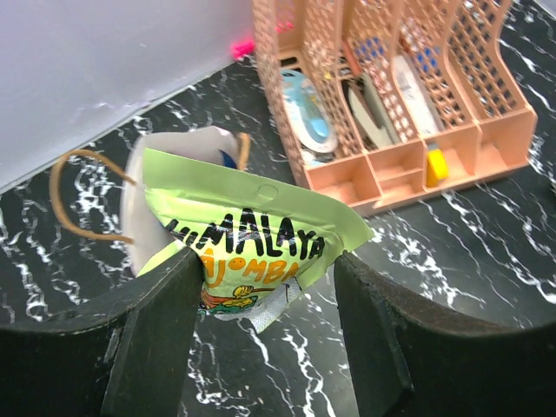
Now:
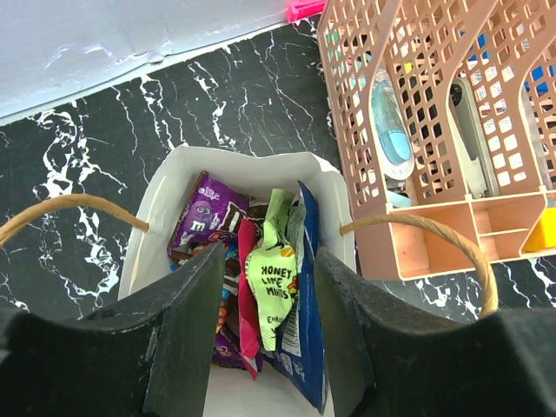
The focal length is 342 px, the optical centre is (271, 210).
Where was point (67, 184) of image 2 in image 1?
[93, 198]
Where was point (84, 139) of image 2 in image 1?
[102, 167]
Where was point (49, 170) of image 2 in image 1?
[81, 191]
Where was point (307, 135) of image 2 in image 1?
[257, 136]
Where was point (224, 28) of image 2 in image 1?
[188, 74]
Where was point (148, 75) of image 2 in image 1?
[140, 116]
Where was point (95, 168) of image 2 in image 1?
[111, 185]
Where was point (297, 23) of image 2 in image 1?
[241, 59]
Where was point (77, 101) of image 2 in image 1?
[95, 142]
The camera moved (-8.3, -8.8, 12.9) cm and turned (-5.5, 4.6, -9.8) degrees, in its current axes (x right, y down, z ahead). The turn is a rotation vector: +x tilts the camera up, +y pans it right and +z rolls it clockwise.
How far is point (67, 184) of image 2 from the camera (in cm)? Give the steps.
Same point in image 1: (93, 198)
Lens distortion: small
Corrected for the turn = (93, 198) rotated by (5.5, -4.6, 9.8) degrees = (62, 129)
Parallax in y = 129 - 184 = -55 px
Pixels from centre = 129 - 210 = -81 px
Depth = (focal length * move down - pixels from centre * move ahead) / parallax = (342 * (-8.8) - (-81) * 12.9) / (-55) = (-3009.6 - (-1044.9)) / (-55) = -1964.7 / (-55) = 35.7 cm
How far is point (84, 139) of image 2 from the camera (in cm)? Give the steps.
Same point in image 1: (102, 167)
Lens distortion: small
Corrected for the turn = (102, 167) rotated by (5.5, -4.6, 9.8) degrees = (76, 98)
Parallax in y = 98 - 139 = -41 px
Pixels from centre = 98 - 210 = -112 px
Depth = (focal length * move down - pixels from centre * move ahead) / parallax = (342 * (-8.8) - (-112) * 12.9) / (-41) = (-3009.6 - (-1444.8)) / (-41) = -1564.8 / (-41) = 38.2 cm
